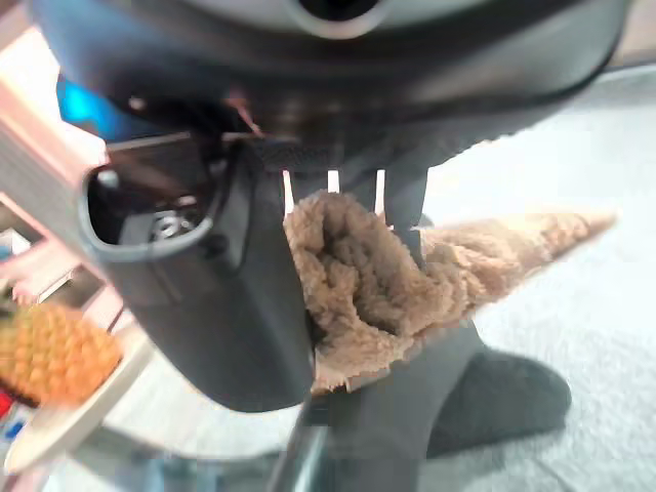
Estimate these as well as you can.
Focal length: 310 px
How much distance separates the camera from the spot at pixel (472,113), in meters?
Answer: 0.058
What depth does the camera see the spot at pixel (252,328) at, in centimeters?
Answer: 7.1
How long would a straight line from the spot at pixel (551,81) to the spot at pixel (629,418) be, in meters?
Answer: 0.444
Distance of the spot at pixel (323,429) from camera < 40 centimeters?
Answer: Yep.
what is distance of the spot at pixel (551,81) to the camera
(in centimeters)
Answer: 5.4
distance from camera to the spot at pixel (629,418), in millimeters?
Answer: 325
